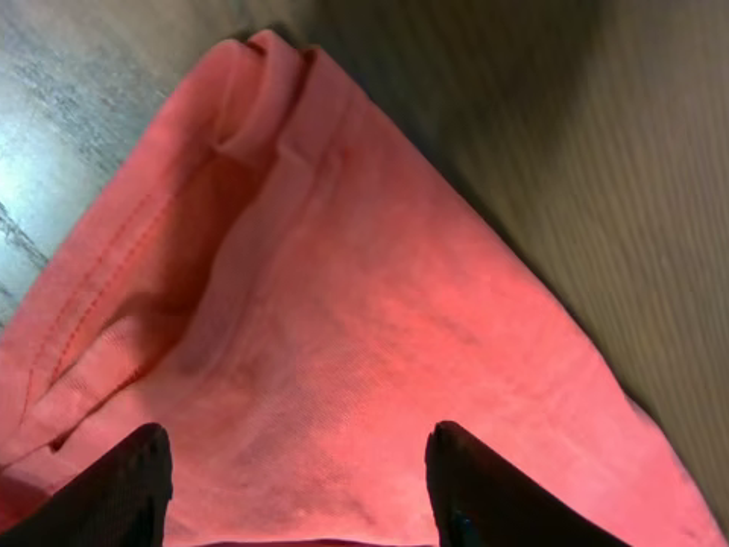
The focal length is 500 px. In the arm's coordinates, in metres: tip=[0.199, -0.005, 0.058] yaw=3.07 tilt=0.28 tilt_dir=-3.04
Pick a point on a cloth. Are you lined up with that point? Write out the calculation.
Cloth: at (284, 306)
Where the gripper would land: (236, 294)
Offset right in the image ≈ 0.016 m
Offset up in the image ≈ -0.007 m
Image right, in the arm's axes = (cos(yaw), sin(yaw)) = (cos(3.07), sin(3.07)) = (-0.997, 0.072)
Image up, in the arm's axes = (-sin(yaw), cos(yaw)) = (-0.072, -0.997)
Move = offset right * image right + offset up * image up = 0.016 * (-0.997, 0.072) + (-0.007) * (-0.072, -0.997) = (-0.015, 0.008) m
Goal = tip + move = (0.199, -0.005) + (-0.015, 0.008) = (0.184, 0.003) m
Length of the move = sqrt((-0.015)^2 + 0.008^2) = 0.017 m
Lined up (within 0.02 m)? 0.017 < 0.02, so yes
